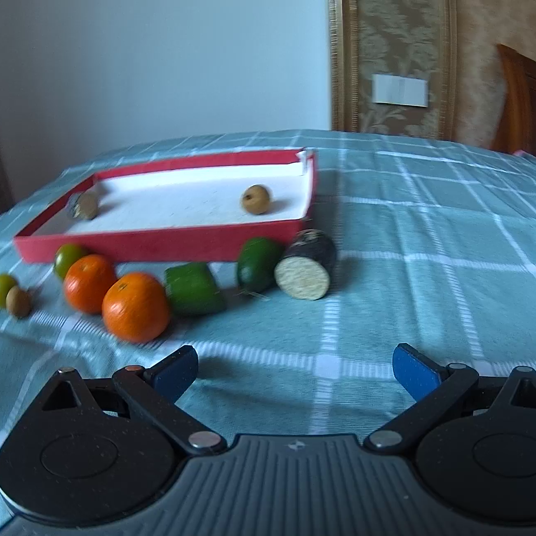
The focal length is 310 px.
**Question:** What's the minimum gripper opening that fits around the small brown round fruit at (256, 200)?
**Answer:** 2.8 centimetres

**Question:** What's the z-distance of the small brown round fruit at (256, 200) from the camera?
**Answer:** 28.3 centimetres

